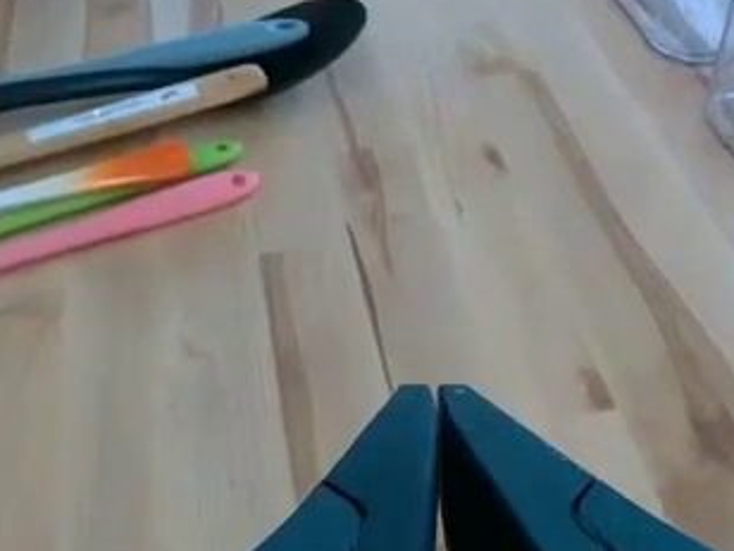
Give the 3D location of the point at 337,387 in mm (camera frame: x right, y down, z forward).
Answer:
(-12, 45, 312)

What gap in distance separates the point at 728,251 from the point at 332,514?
0.342 metres

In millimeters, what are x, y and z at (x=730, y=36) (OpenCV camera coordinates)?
(223, -146, 475)

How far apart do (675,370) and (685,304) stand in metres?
0.038

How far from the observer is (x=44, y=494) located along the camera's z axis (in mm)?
279

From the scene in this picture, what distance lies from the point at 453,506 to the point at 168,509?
210 mm

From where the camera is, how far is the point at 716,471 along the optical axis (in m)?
0.287

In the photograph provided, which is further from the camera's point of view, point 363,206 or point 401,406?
point 363,206

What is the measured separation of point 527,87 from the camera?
0.443 m

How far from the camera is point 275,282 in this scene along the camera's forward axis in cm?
34.7

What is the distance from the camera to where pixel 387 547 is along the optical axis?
62 millimetres

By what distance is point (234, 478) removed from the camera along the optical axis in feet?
0.935

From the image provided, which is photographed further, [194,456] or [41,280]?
[41,280]

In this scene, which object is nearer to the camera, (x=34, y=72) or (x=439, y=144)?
(x=439, y=144)

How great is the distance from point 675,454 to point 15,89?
36.0cm

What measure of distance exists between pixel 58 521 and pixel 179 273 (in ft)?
0.396

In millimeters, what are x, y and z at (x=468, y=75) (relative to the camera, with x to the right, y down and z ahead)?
(59, -116, 452)

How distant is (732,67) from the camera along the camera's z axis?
0.456 metres

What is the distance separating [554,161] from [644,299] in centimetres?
9.7

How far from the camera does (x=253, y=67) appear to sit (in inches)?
16.44

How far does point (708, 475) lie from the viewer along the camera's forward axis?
0.938ft

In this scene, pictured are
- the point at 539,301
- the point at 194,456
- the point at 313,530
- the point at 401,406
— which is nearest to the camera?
the point at 313,530

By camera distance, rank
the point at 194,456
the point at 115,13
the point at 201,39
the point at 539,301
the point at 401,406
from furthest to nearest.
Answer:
the point at 115,13 > the point at 201,39 > the point at 539,301 > the point at 194,456 > the point at 401,406
